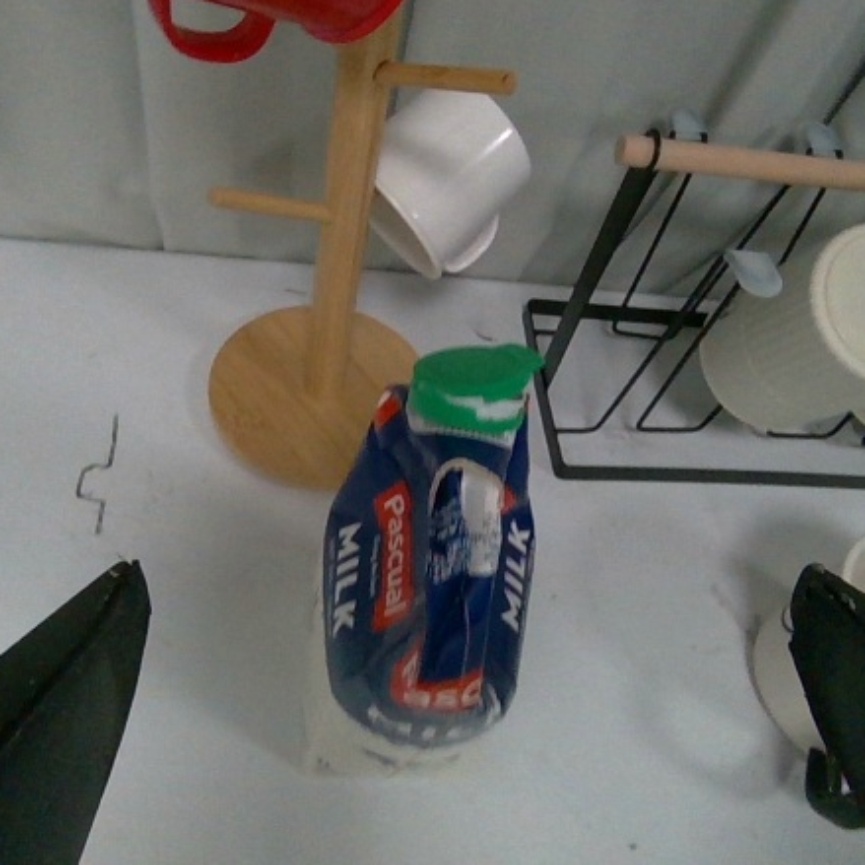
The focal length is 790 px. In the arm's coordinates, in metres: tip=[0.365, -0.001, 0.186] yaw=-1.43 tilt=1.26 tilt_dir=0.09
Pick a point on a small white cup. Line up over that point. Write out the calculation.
Small white cup: pixel (452, 150)
Spot straight below the gripper: below the picture
Gap right in the picture ≈ 0.035 m
Gap up in the picture ≈ 0.261 m
Picture right, in the arm's axes = (cos(yaw), sin(yaw)) = (cos(-1.43), sin(-1.43)) = (0.140, -0.990)
Picture up, in the arm's axes = (-sin(yaw), cos(yaw)) = (0.990, 0.140)
Move = gap right × picture right + gap up × picture up = 0.035 × (0.140, -0.990) + 0.261 × (0.990, 0.140) = (0.263, 0.002) m
New position = tip + move = (0.365, -0.001) + (0.263, 0.002) = (0.628, 0.001) m
Distance to move = √(0.263² + 0.002²) = 0.263 m
Lined up before moving (within 0.02 m)? 0.263 ≥ 0.02, so no
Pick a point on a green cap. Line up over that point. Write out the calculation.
Green cap: pixel (465, 387)
Spot straight below the gripper: below the picture
Gap right in the picture ≈ 0.020 m
Gap up in the picture ≈ 0.083 m
Picture right, in the arm's axes = (cos(yaw), sin(yaw)) = (cos(-1.43), sin(-1.43)) = (0.140, -0.990)
Picture up, in the arm's axes = (-sin(yaw), cos(yaw)) = (0.990, 0.140)
Move = gap right × picture right + gap up × picture up = 0.020 × (0.140, -0.990) + 0.083 × (0.990, 0.140) = (0.085, -0.008) m
New position = tip + move = (0.365, -0.001) + (0.085, -0.008) = (0.450, -0.009) m
Distance to move = √(0.085² + (-0.008)²) = 0.085 m
Lined up before moving (within 0.02 m)? 0.085 ≥ 0.02, so no
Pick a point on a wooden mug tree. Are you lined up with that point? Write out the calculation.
Wooden mug tree: pixel (298, 377)
Spot straight below the gripper: below the picture
Gap right in the picture ≈ -0.018 m
Gap up in the picture ≈ 0.255 m
Picture right, in the arm's axes = (cos(yaw), sin(yaw)) = (cos(-1.43), sin(-1.43)) = (0.140, -0.990)
Picture up, in the arm's axes = (-sin(yaw), cos(yaw)) = (0.990, 0.140)
Move = gap right × picture right + gap up × picture up = -0.018 × (0.140, -0.990) + 0.255 × (0.990, 0.140) = (0.250, 0.054) m
New position = tip + move = (0.365, -0.001) + (0.250, 0.054) = (0.615, 0.053) m
Distance to move = √(0.250² + 0.054²) = 0.256 m
Lined up (within 0.02 m)? 0.256 ≥ 0.02, so no
